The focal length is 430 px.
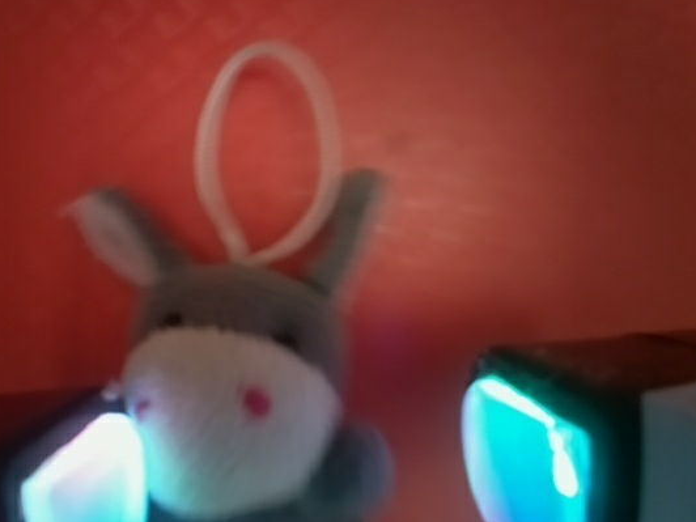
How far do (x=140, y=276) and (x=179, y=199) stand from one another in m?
0.019

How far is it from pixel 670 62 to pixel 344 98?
75mm

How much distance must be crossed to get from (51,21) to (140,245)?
0.056 meters

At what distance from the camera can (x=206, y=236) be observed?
0.092m

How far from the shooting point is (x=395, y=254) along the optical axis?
0.312 feet

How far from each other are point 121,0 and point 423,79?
6.9 cm

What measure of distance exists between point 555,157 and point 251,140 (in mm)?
66

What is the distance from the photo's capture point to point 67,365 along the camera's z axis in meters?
0.092

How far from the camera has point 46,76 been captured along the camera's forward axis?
0.287 feet

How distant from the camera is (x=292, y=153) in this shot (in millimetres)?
92

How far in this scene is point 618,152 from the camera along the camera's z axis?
0.318ft

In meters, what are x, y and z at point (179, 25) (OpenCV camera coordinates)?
(-0.036, -0.051, 0.089)

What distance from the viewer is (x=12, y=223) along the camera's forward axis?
89mm

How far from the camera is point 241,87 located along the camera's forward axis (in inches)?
3.57

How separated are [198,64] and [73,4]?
33mm

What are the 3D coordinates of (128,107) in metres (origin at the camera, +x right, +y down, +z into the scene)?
(-0.048, -0.034, 0.089)

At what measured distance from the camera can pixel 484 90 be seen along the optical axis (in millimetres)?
94

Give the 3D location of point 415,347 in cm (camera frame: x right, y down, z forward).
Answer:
(1.5, 1.9, 9.7)
